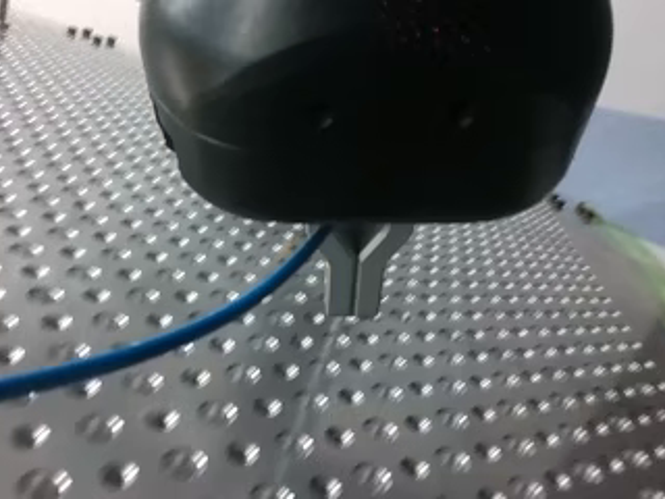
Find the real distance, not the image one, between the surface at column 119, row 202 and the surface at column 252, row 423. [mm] 140 mm
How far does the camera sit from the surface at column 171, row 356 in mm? 167 mm
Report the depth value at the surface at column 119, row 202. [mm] 257 mm
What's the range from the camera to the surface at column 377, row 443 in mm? 161 mm
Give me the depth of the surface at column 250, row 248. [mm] 259 mm
